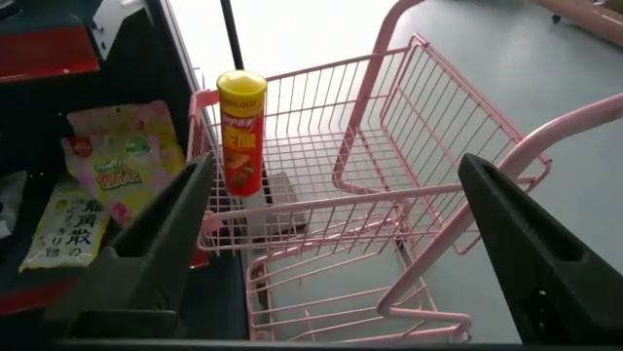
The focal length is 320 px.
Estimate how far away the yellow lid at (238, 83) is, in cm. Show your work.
Physical size ≈ 6.6 cm
Endpoints: (217, 83), (266, 83)
Apparent size = 266 - 217 = 49 px
Distance = focal length × physical size / apparent size = 320 × 6.6 / 49 = 43.1 cm
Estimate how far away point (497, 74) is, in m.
2.143
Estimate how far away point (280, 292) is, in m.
1.077
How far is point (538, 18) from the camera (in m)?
2.675
